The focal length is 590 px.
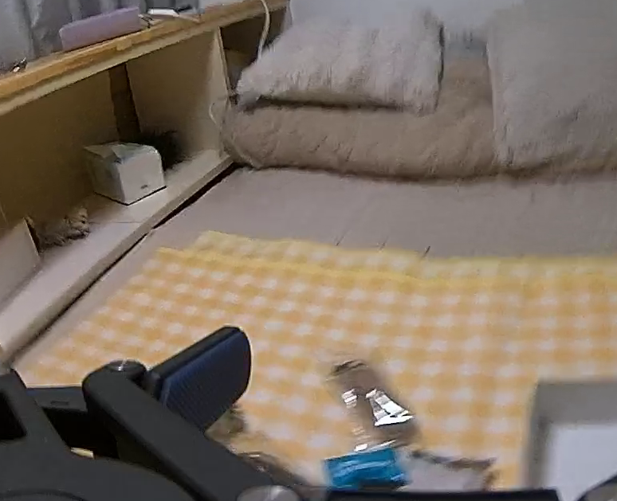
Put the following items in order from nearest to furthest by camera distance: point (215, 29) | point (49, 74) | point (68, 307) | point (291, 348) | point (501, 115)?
point (291, 348) → point (49, 74) → point (68, 307) → point (501, 115) → point (215, 29)

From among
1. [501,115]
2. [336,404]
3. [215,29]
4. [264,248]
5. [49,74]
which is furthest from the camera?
[215,29]

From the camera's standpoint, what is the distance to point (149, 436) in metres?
0.07

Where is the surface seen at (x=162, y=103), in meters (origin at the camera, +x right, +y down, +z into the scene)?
(-0.318, -0.298, 1.208)

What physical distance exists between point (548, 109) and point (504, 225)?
0.812ft

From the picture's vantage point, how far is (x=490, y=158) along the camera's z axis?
948mm

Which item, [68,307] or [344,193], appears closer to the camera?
[68,307]

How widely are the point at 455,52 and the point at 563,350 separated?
0.76 metres

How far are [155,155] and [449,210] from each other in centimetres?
52.4

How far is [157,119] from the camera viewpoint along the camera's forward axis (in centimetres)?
123.1

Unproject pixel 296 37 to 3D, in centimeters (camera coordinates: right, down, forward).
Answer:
(-3.4, -42.2, 113.8)

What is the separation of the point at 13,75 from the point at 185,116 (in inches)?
20.83

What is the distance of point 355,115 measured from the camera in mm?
1068

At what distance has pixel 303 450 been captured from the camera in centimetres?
52.2

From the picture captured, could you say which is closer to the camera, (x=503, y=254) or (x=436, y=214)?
(x=503, y=254)

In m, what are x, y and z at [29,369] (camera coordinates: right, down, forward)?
(-0.340, 0.146, 0.650)

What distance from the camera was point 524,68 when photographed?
976 millimetres

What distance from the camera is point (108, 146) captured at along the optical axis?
41.22 inches

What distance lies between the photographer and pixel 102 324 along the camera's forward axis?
73.2 cm

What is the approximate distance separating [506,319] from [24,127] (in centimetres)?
83.9

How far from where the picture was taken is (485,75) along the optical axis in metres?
1.05

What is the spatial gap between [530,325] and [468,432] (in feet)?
0.55

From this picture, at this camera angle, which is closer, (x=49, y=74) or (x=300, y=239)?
(x=49, y=74)
